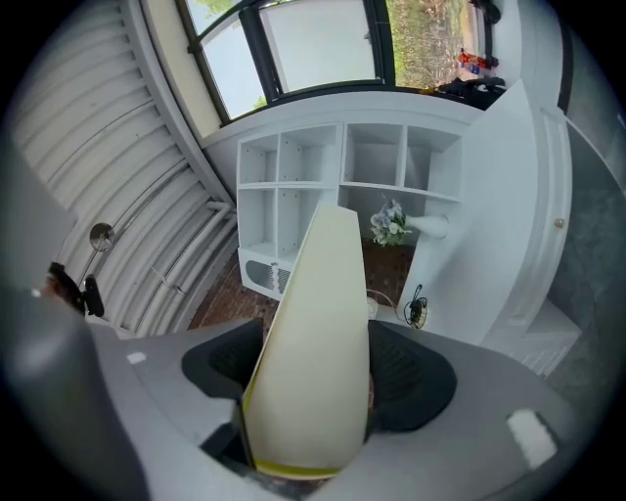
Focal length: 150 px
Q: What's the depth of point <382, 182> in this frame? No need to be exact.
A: approximately 859 mm
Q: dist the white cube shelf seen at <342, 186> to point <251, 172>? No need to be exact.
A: approximately 617 mm
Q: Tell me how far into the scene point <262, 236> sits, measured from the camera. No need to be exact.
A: approximately 1082 mm
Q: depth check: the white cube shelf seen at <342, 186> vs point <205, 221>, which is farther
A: point <205, 221>
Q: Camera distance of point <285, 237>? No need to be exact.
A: approximately 842 mm
